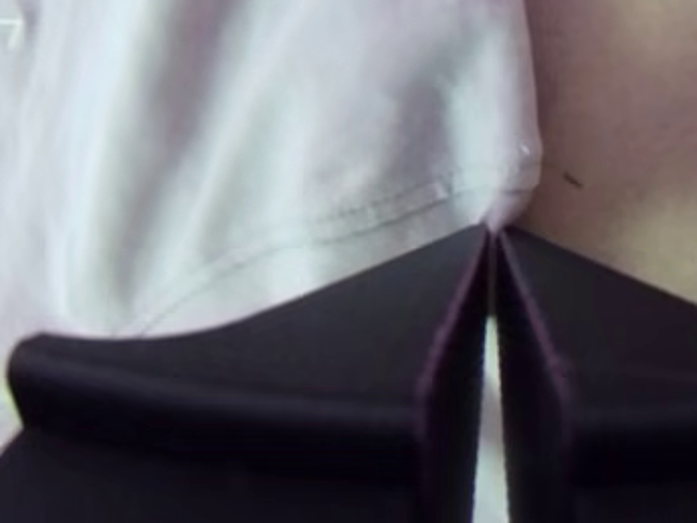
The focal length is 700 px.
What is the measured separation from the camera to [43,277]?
179 mm

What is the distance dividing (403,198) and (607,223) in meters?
0.036

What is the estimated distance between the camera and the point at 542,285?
0.075 meters

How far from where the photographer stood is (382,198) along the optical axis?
11.8cm

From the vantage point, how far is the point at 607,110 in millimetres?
111

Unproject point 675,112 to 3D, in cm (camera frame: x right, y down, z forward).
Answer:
(5.5, -2.4, 10.6)

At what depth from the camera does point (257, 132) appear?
0.127m

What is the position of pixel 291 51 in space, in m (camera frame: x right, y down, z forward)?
(-0.011, -0.037, 0.119)

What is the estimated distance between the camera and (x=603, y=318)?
6.4 centimetres

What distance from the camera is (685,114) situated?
0.347ft

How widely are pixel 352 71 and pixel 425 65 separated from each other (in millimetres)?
13

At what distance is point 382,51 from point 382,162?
0.061ft

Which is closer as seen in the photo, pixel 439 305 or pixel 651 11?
pixel 439 305

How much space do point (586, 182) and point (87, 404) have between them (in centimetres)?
9.5

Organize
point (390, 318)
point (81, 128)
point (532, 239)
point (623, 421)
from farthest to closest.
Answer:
point (81, 128)
point (532, 239)
point (390, 318)
point (623, 421)

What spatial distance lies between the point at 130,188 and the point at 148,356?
9.9cm

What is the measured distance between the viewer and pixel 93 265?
0.499 feet

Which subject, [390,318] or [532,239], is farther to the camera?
[532,239]

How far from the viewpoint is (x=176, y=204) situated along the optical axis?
141 mm

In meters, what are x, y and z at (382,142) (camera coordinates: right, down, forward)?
(0.006, -0.020, 0.116)

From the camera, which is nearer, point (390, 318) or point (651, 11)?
point (390, 318)

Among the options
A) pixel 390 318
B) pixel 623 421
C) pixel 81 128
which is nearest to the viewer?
pixel 623 421

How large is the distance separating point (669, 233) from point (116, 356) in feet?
0.319
